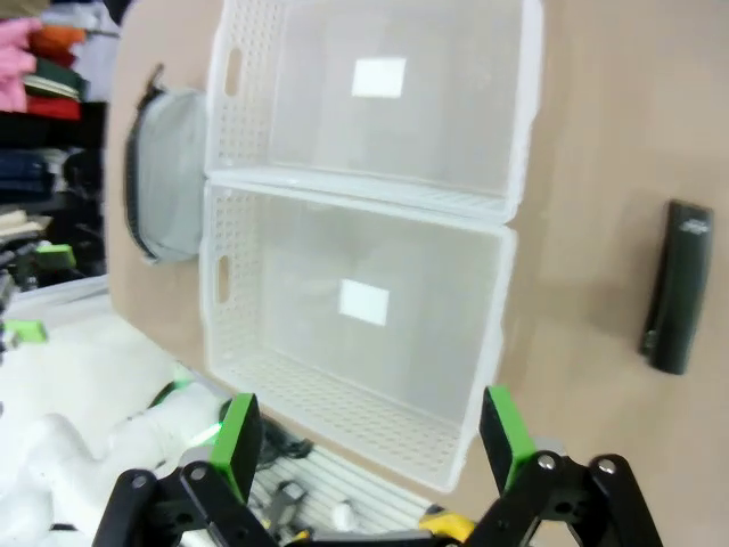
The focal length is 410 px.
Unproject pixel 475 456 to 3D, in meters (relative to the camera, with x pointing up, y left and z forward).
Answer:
(-0.168, -0.104, 0.362)

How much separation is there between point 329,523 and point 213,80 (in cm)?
74.6

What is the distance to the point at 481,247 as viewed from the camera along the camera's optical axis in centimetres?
32.1

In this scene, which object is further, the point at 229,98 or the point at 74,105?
the point at 74,105

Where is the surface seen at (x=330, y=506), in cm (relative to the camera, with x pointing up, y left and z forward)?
(-41.6, 6.5, 68.2)

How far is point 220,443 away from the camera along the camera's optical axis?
12.1cm

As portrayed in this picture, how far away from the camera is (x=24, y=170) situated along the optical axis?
116.4 centimetres

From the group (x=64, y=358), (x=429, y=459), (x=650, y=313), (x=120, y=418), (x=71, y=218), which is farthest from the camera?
(x=71, y=218)

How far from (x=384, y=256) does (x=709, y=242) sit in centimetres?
26.6

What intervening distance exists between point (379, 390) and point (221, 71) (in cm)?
34.8

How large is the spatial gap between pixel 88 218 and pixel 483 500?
3154 mm

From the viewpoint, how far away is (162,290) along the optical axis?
1.927 ft

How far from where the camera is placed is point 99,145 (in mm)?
1450

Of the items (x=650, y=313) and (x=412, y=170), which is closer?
(x=650, y=313)

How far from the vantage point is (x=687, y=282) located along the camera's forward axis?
0.206m

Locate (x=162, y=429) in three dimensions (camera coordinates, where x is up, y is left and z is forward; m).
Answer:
(-0.279, 0.383, 0.678)

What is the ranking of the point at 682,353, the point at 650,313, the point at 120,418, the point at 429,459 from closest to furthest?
the point at 682,353 < the point at 650,313 < the point at 429,459 < the point at 120,418

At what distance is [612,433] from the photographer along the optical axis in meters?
0.286

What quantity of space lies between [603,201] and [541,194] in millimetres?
48

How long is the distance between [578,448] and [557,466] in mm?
256

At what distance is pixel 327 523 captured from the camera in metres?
0.696

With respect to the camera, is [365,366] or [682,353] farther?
[365,366]

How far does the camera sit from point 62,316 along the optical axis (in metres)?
1.425
